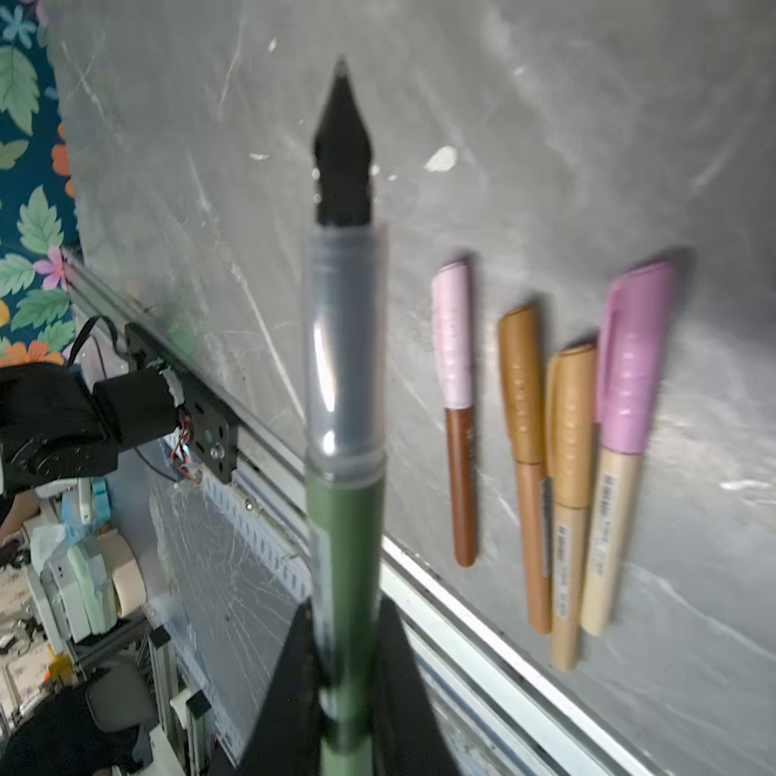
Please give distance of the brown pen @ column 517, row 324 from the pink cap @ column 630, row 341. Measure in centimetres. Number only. 3.7
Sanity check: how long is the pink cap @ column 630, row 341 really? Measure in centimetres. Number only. 5.8
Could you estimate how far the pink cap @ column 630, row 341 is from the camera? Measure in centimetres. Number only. 13.8
